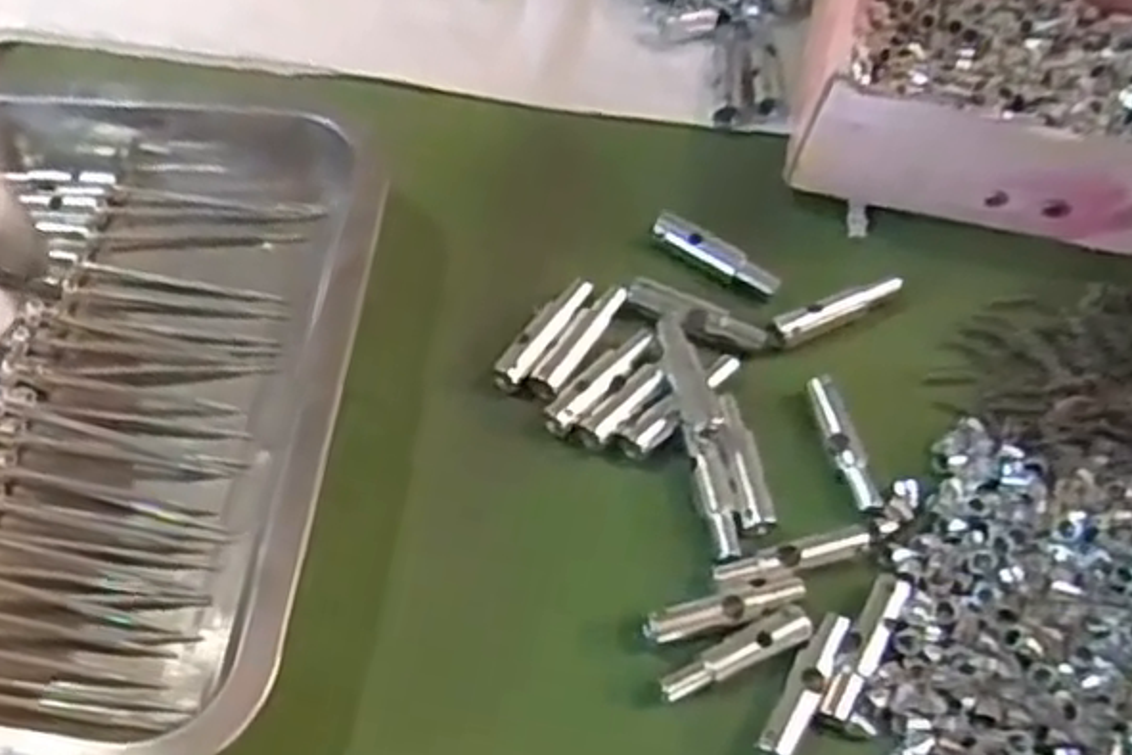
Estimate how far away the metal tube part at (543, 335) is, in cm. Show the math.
Endpoints: (588, 280), (499, 386)
Actual size ≈ 5.0 cm
Apparent size = sqrt((588 - 499)^2 + (386 - 280)^2) = 138 px
Focal length ≈ 1110 px
Distance = focal length * actual size / apparent size = 1110 * 5.0 / 138 = 40.2 cm
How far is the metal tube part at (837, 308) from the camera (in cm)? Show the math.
Endpoints: (774, 335), (903, 287)
Actual size ≈ 5.0 cm
Apparent size = sqrt((903 - 774)^2 + (335 - 287)^2) = 138 px
Distance = focal length * actual size / apparent size = 1110 * 5.0 / 138 = 40.2 cm
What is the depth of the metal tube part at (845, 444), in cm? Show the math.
Endpoints: (813, 377), (872, 511)
Actual size ≈ 4.9 cm
Apparent size = sqrt((872 - 813)^2 + (511 - 377)^2) = 146 px
Distance = focal length * actual size / apparent size = 1110 * 4.9 / 146 = 37.3 cm
